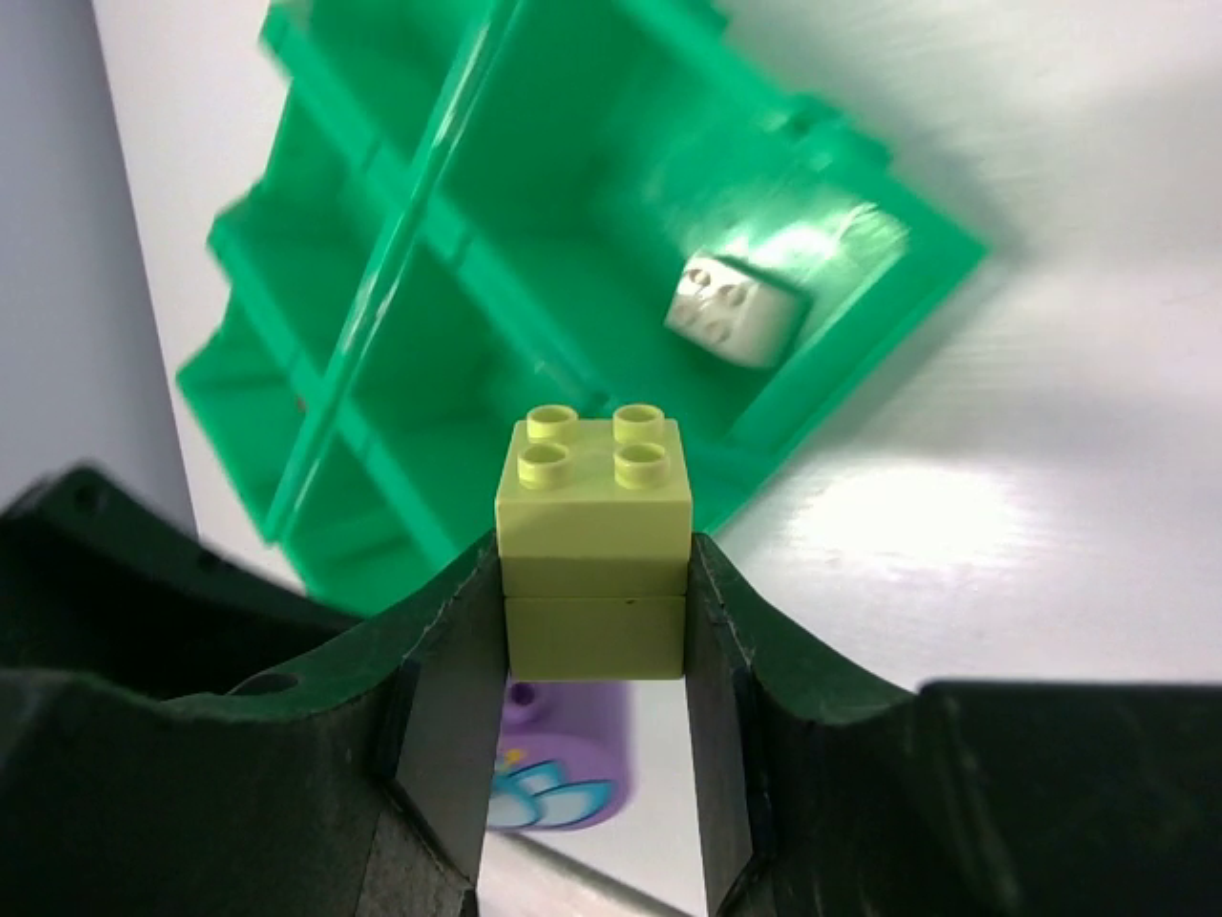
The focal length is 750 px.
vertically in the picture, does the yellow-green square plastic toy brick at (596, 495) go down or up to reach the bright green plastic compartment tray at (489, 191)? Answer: up
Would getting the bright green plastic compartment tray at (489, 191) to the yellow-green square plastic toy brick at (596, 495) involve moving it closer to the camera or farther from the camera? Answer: closer
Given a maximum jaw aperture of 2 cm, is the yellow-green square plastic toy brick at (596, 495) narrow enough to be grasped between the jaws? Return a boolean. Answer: False
